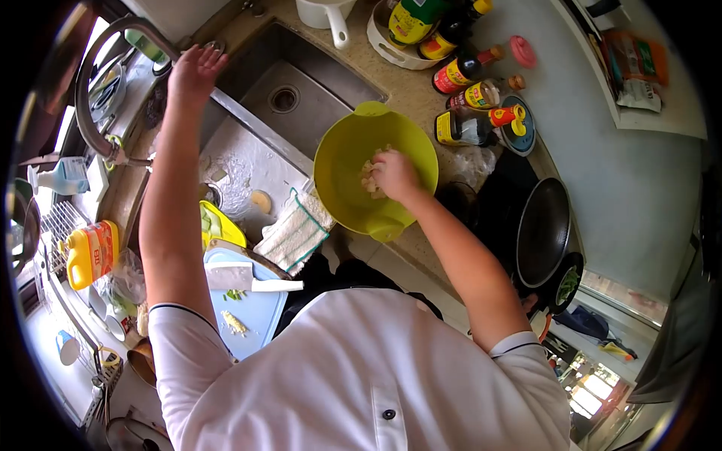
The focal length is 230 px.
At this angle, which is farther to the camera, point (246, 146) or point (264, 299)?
point (246, 146)

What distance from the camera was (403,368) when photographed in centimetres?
21.8

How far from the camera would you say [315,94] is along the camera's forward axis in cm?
65.8

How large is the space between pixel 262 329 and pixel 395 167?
19.59 inches

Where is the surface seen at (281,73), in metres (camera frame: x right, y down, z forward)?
(-0.272, -0.480, 0.598)

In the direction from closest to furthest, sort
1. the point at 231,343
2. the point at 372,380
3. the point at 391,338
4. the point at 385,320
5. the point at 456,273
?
the point at 372,380
the point at 391,338
the point at 385,320
the point at 456,273
the point at 231,343

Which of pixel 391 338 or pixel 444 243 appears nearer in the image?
pixel 391 338

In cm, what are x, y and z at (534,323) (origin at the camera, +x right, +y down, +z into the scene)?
(71.6, 42.9, 71.5)

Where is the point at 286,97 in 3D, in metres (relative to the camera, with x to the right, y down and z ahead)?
(-0.276, -0.437, 0.692)

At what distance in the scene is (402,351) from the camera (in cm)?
24.3

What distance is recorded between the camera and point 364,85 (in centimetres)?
51.1

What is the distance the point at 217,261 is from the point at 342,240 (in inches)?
33.67

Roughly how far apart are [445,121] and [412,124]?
4.07 inches

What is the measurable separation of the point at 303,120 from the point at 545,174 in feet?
2.769

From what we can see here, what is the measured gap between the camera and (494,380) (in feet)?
0.587

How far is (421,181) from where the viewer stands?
451 millimetres

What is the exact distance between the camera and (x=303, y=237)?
50.2 cm

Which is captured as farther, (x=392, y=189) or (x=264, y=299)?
(x=264, y=299)

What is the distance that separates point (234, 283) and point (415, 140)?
1.664ft

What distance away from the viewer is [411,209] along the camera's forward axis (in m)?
0.398

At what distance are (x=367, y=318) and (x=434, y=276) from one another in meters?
0.326

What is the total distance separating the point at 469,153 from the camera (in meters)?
0.528

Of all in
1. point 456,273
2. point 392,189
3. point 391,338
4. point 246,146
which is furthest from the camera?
point 246,146
